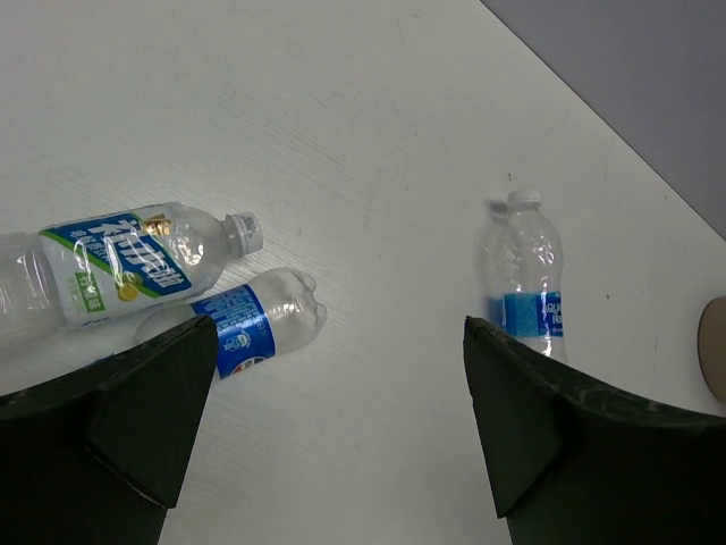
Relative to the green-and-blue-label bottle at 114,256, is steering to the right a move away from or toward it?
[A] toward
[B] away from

[B]

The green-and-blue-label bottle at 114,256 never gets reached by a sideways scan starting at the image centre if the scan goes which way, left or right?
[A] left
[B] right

[B]

